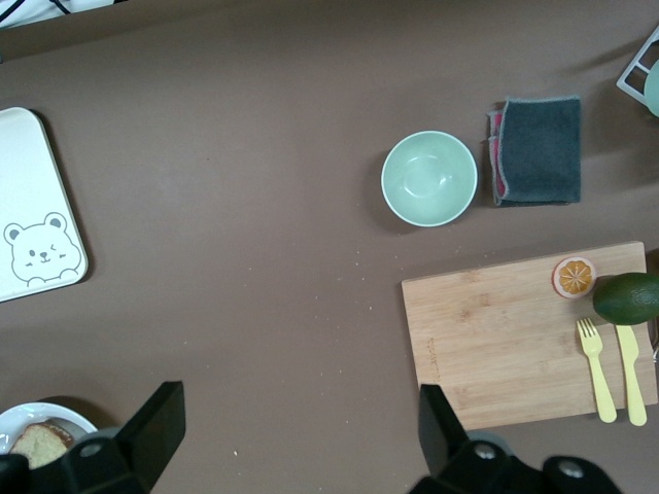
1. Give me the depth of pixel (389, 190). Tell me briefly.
Close to 53.0 centimeters.
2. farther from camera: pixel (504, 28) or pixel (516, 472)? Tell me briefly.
I'd go with pixel (504, 28).
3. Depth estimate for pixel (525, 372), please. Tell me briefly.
Roughly 56.5 centimeters.
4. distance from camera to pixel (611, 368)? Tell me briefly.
Pixel (611, 368) sits about 55.5 centimeters away.
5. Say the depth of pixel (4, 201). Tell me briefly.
59.5 centimeters or so.
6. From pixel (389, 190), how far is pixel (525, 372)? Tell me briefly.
That's roughly 32.4 centimeters.
